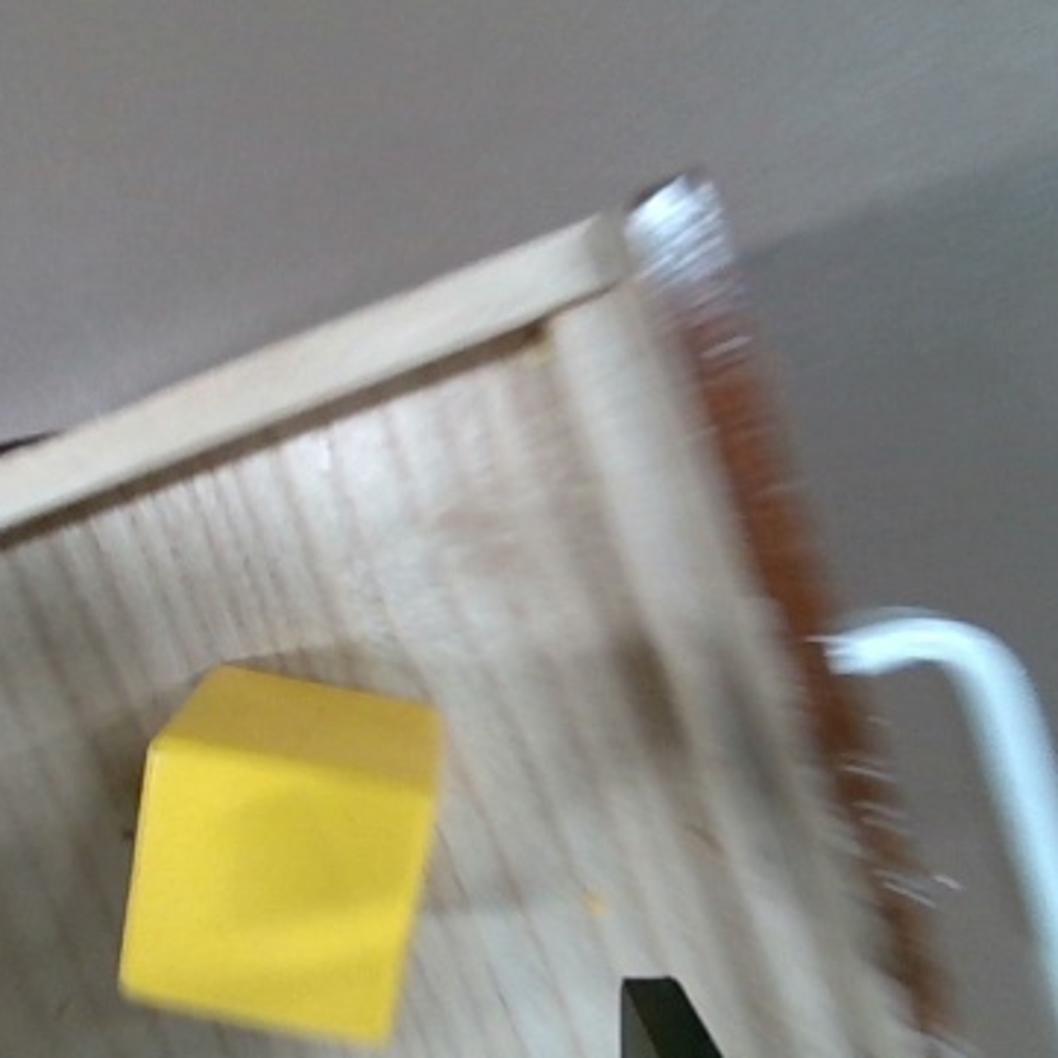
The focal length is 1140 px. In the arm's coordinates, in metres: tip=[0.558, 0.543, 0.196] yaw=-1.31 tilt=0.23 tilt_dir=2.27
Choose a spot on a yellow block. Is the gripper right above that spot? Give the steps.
Yellow block: at (288, 789)
Where the gripper would land: (341, 893)
Error right in the image ≈ -0.009 m
Error up in the image ≈ 0.019 m
Image right, in the arm's axes = (cos(yaw), sin(yaw)) = (cos(-1.31), sin(-1.31)) = (0.258, -0.966)
Image up, in the arm's axes = (-sin(yaw), cos(yaw)) = (0.966, 0.258)
Move = error right × image right + error up × image up = -0.009 × (0.258, -0.966) + 0.019 × (0.966, 0.258) = (0.016, 0.014) m
Target = tip + move = (0.558, 0.543) + (0.016, 0.014) = (0.574, 0.557) m
Length of the move = √(0.016² + 0.014²) = 0.021 m
Lined up (within 0.02 m)? 0.021 ≥ 0.02, so no
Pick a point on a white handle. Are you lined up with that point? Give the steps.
White handle: at (992, 687)
Where the gripper would land: (341, 893)
Error right in the image ≈ 0.154 m
Error up in the image ≈ -0.004 m
Image right, in the arm's axes = (cos(yaw), sin(yaw)) = (cos(-1.31), sin(-1.31)) = (0.258, -0.966)
Image up, in the arm's axes = (-sin(yaw), cos(yaw)) = (0.966, 0.258)
Move = error right × image right + error up × image up = 0.154 × (0.258, -0.966) + (-0.004) × (0.966, 0.258) = (0.036, -0.150) m
Target = tip + move = (0.558, 0.543) + (0.036, -0.150) = (0.594, 0.393) m
Length of the move = √(0.036² + (-0.150)²) = 0.154 m
Lined up (within 0.02 m)? 0.154 ≥ 0.02, so no
